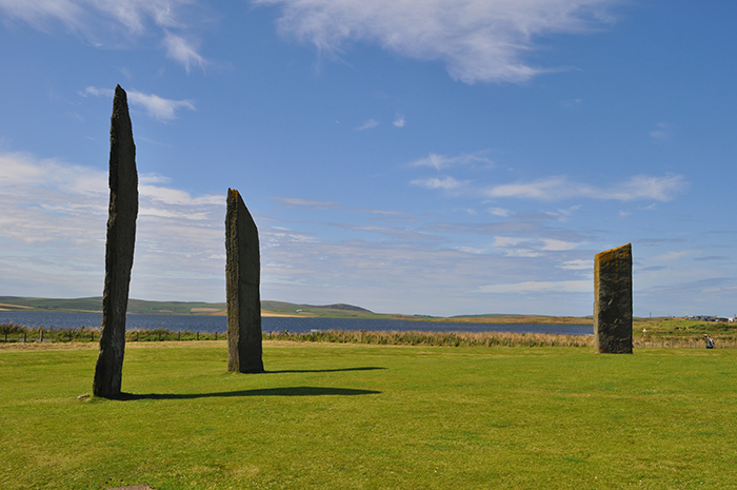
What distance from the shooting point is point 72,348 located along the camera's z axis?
98.6ft

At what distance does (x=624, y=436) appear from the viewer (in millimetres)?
7602

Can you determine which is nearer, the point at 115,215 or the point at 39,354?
the point at 115,215

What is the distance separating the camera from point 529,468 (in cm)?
614

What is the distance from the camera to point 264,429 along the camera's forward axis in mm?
8352

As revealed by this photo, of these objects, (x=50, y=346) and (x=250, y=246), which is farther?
(x=50, y=346)

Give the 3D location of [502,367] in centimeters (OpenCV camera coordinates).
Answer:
(425, 387, 1709)

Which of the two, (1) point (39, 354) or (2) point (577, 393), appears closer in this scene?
(2) point (577, 393)

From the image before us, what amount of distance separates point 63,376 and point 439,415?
13761 millimetres

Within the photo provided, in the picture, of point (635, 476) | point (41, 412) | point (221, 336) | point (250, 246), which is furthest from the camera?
point (221, 336)

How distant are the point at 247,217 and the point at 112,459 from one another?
496 inches

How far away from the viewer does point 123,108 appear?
12336 millimetres

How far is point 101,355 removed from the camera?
39.1 feet

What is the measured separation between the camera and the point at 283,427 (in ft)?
27.9

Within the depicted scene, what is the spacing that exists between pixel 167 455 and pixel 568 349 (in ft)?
90.1

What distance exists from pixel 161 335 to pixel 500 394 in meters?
37.5

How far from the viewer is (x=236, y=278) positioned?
18.0 meters

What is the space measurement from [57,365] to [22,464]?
16.6 m

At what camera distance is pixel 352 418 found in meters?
8.99

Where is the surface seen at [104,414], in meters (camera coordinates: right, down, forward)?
(-4.80, 3.09, 9.83)

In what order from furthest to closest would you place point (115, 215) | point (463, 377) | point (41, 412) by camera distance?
1. point (463, 377)
2. point (115, 215)
3. point (41, 412)

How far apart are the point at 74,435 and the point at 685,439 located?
28.9 ft

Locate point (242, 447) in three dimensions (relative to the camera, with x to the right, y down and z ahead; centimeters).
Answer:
(-169, 272, 725)
